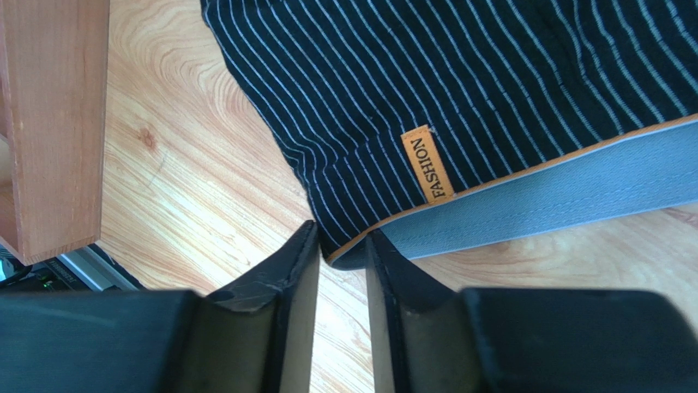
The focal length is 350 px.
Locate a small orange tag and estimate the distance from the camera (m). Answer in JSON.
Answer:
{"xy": [428, 164], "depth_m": 0.127}

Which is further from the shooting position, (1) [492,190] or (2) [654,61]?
(1) [492,190]

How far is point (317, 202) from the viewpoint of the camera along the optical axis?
5.78 inches

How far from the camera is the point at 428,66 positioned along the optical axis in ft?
0.396

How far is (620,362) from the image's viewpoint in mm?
30

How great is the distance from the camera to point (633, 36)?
98 millimetres

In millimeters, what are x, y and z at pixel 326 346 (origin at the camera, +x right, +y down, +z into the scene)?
(-10, 82, 191)

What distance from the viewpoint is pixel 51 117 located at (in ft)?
0.676

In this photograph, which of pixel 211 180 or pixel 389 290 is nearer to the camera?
pixel 389 290

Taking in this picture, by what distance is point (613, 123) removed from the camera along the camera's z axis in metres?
0.105

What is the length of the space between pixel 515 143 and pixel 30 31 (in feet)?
0.777

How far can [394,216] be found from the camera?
136 millimetres

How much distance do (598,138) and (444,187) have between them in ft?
0.161

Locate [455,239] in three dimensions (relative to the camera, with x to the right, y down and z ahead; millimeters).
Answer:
(43, 17, 138)

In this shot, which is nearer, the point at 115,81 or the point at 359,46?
the point at 359,46

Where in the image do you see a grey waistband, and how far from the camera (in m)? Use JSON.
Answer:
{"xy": [573, 188], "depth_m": 0.116}

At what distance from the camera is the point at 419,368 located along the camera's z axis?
0.052 m

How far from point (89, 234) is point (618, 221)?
0.323m

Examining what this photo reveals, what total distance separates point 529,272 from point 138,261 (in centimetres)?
25.7
